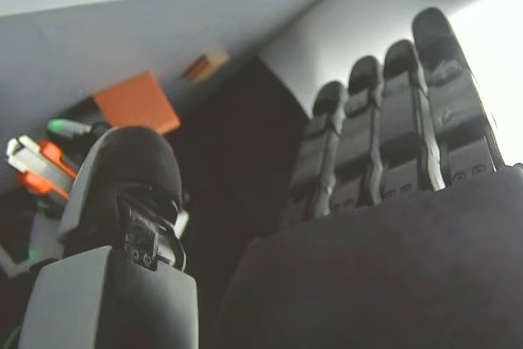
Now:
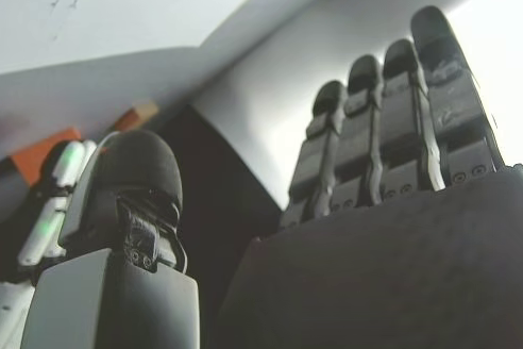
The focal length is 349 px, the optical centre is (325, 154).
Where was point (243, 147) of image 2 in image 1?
[308, 102]
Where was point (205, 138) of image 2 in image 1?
[270, 91]
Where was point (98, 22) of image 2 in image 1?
out of view
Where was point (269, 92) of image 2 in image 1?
[339, 44]
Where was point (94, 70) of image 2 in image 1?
[170, 9]
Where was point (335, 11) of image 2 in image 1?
out of view
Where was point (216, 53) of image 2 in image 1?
out of view
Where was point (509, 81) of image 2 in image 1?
out of view
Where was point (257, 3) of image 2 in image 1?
out of view
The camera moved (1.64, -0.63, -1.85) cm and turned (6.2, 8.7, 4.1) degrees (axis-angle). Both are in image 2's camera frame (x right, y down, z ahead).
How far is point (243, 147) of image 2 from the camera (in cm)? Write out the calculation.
Same point in image 1: (308, 102)
Lens distortion: small
Without the rotation = (308, 102) rotated by (-6.2, -8.7, -4.1) degrees = (252, 143)
Shift in x = 252 - 243 = 9 px, too small to triangulate
Depth by eye ≈ 53.2 cm
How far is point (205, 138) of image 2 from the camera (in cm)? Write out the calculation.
Same point in image 1: (270, 91)
Lens distortion: small
Without the rotation = (270, 91) rotated by (-6.2, -8.7, -4.1) degrees = (212, 134)
Shift in x = 212 - 205 = 7 px, too small to triangulate
Depth by eye ≈ 58.0 cm
